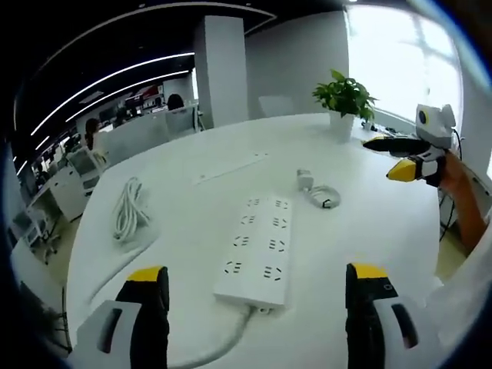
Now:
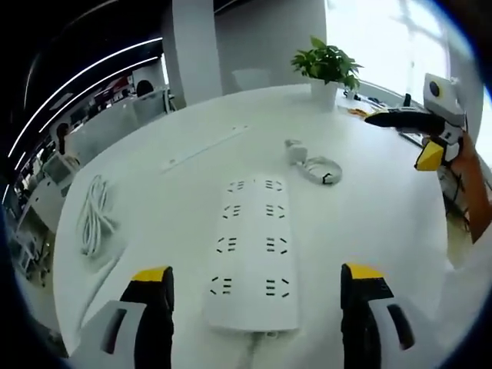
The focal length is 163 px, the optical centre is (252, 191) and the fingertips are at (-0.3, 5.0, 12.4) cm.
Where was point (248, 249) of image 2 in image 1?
[256, 245]
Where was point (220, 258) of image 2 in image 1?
[235, 249]
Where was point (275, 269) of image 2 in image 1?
[273, 260]
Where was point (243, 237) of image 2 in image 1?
[253, 237]
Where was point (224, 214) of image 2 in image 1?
[242, 221]
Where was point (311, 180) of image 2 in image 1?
[314, 204]
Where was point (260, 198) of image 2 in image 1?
[270, 213]
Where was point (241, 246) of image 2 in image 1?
[251, 243]
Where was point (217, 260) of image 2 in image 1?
[233, 250]
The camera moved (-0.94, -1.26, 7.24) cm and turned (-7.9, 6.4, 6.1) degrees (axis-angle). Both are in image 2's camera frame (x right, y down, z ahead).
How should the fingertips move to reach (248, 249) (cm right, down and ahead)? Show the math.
Match in image 1: (256, 245)
Lens distortion: small
With the camera's turn undone = (256, 245) rotated by (7.9, -6.4, -6.1) degrees = (242, 221)
Shift in y = 221 − 249 = -28 px
Pixels from centre = 221 − 191 = 30 px
Depth = (focal length × move down − pixels from centre × move ahead) / shift = (163 × (-1.26) − 30 × 7.24) / (-28) = (-205.38 − 217.2) / (-28) = -422.58 / (-28) = 15.1 cm
Right of the camera ≈ -0.4 cm
Down from the camera ≈ 5.6 cm
Offset = (right, down, depth) − fingertips = (-0.4, 5.6, 15.1) − (-0.3, 5.0, 12.4) = (-0.1, 0.6, 2.7) cm
Between the fingers? no
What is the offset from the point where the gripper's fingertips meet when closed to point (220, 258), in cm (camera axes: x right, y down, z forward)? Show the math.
Match in image 1: (235, 249)
Lens distortion: small
With the camera's turn undone = (235, 249) rotated by (7.9, -6.4, -6.1) degrees = (222, 228)
Shift in y = 228 − 258 = -30 px
Pixels from centre = 228 − 191 = 37 px
Depth = (focal length × move down − pixels from centre × move ahead) / shift = (163 × (-1.26) − 37 × 7.24) / (-30) = (-205.38 − 267.88) / (-30) = -473.26 / (-30) = 15.8 cm
Right of the camera ≈ -3.4 cm
Down from the camera ≈ 7.0 cm
Offset = (right, down, depth) − fingertips = (-3.4, 7.0, 15.8) − (-0.3, 5.0, 12.4) = (-3.1, 2.0, 3.4) cm
Between the fingers? no
